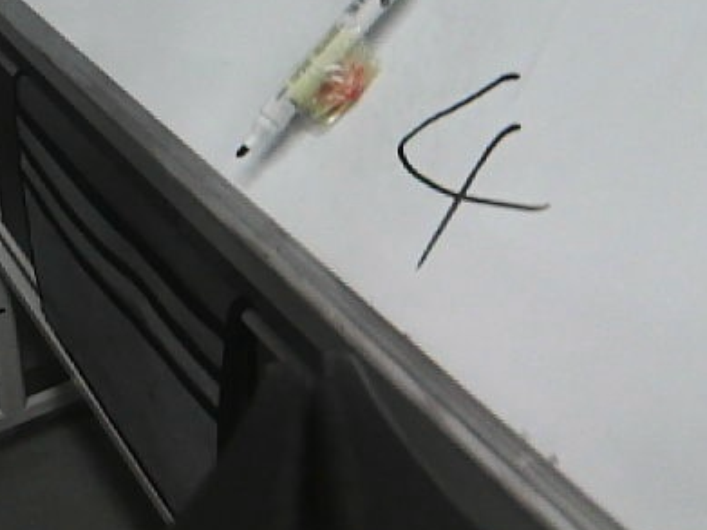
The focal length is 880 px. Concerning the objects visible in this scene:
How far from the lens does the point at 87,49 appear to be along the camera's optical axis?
0.571 m

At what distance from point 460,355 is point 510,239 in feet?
0.170

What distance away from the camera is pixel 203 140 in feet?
1.579

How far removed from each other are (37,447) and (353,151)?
1165 mm

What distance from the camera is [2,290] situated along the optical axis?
122.7 cm

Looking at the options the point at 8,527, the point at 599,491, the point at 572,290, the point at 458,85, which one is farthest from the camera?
the point at 8,527

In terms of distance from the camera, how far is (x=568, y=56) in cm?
38.2

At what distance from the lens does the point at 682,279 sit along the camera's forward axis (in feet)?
1.070

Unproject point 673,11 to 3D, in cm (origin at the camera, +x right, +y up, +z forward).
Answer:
(13.1, 10.4, 36.3)

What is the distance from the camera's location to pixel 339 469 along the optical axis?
8.8cm

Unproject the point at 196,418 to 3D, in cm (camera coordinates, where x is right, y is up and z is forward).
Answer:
(-11.9, -11.5, 67.6)

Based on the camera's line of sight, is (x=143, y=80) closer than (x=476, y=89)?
No

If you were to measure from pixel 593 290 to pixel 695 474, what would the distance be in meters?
0.073

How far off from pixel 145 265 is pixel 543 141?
1.247ft

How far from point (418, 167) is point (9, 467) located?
1.185m

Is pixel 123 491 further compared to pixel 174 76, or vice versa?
pixel 123 491

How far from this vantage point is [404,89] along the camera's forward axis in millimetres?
423

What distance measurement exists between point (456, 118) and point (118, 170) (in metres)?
0.350

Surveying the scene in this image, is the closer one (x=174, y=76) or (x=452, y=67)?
(x=452, y=67)

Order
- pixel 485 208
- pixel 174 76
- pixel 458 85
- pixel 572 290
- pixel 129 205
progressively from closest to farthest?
pixel 572 290
pixel 485 208
pixel 458 85
pixel 174 76
pixel 129 205

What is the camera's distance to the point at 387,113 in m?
0.423

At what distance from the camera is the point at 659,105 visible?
1.158ft

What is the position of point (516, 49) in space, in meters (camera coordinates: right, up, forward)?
(0.074, 0.097, 0.398)
